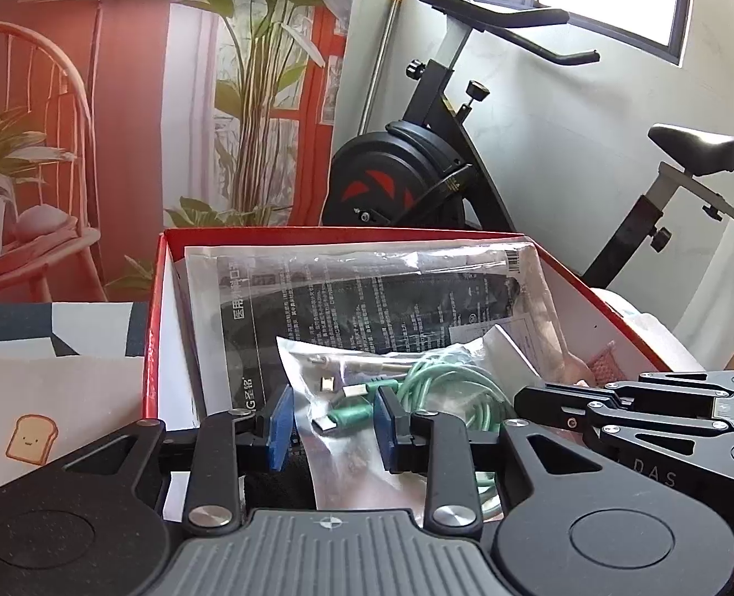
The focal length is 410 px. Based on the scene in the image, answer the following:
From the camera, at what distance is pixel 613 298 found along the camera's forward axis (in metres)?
0.611

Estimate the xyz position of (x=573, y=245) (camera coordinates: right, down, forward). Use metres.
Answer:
(0.598, -0.147, 1.083)

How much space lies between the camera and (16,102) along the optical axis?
1.128ft

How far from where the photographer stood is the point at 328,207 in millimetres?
1242

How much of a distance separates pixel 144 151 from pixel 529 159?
3.317 feet

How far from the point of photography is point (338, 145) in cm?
130.0

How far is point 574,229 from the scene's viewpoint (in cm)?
107.0

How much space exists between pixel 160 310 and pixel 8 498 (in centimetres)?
15.3

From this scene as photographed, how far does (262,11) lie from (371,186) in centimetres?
62.9

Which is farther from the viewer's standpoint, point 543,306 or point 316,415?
point 543,306

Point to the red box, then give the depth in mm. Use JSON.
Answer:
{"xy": [157, 310], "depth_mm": 188}

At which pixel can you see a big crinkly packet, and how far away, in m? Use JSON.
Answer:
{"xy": [368, 299], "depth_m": 0.260}

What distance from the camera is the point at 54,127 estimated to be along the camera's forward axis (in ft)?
1.344

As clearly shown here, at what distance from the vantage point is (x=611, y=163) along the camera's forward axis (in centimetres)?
93.8

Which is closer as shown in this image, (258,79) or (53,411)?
(53,411)

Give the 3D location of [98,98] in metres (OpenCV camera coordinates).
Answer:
(-0.371, -0.284, 0.443)

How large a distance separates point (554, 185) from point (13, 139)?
123.5 cm

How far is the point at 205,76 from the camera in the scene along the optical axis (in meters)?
0.554

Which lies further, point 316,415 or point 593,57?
point 593,57

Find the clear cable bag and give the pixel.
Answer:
[340,382]
